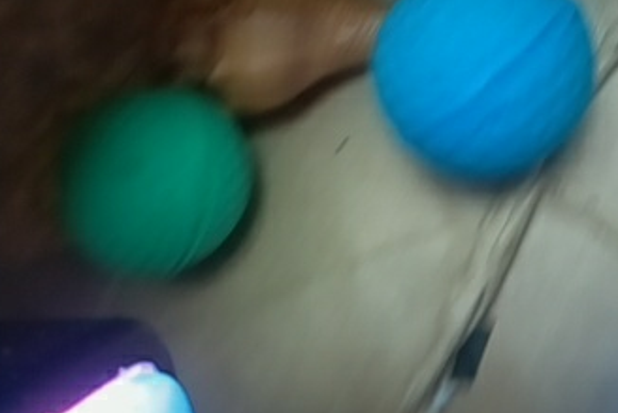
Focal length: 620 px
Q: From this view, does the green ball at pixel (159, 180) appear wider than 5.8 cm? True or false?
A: false
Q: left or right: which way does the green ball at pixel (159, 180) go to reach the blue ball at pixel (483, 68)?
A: right
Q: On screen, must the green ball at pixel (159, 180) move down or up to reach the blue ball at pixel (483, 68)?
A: up
